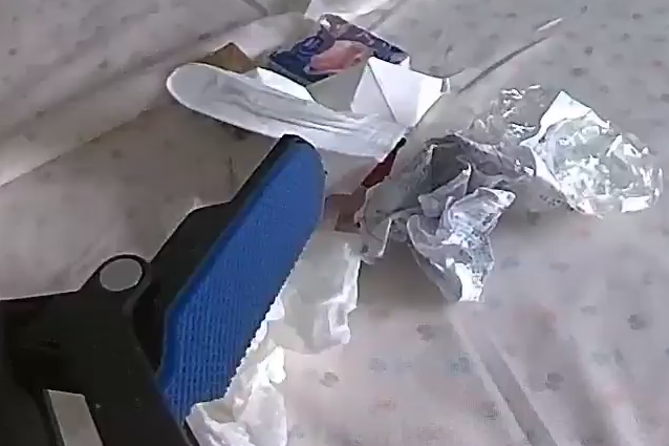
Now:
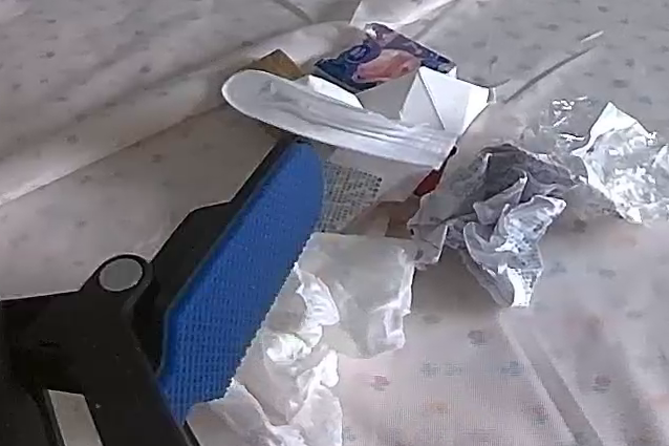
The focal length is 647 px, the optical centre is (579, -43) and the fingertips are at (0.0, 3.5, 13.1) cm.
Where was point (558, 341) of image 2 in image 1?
[509, 337]
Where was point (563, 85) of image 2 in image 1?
[520, 74]
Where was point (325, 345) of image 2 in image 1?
[272, 341]
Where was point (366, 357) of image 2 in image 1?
[313, 353]
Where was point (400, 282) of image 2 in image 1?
[345, 277]
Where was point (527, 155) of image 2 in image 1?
[472, 146]
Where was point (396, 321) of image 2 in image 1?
[341, 316]
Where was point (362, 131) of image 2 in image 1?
[309, 123]
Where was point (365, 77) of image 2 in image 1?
[318, 68]
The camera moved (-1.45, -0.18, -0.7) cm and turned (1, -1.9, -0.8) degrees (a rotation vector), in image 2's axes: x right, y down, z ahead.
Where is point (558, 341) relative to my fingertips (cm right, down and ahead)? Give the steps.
Match in image 1: (509, 337)
Lens distortion: too large to triangulate
Estimated depth ≈ 23.8 cm
Right of the camera ≈ -0.9 cm
Down from the camera ≈ 16.2 cm
From the fingertips = (right, down, depth) − fingertips = (-0.9, 16.2, 23.8) − (0.0, 3.5, 13.1) = (-0.9, 12.7, 10.7) cm
Between the fingers? no
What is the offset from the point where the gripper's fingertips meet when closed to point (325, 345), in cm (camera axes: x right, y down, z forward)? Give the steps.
Match in image 1: (272, 341)
Lens distortion: too large to triangulate
Estimated depth ≈ 20.0 cm
Right of the camera ≈ -9.7 cm
Down from the camera ≈ 14.8 cm
From the fingertips = (right, down, depth) − fingertips = (-9.7, 14.8, 20.0) − (0.0, 3.5, 13.1) = (-9.7, 11.3, 6.9) cm
Between the fingers? no
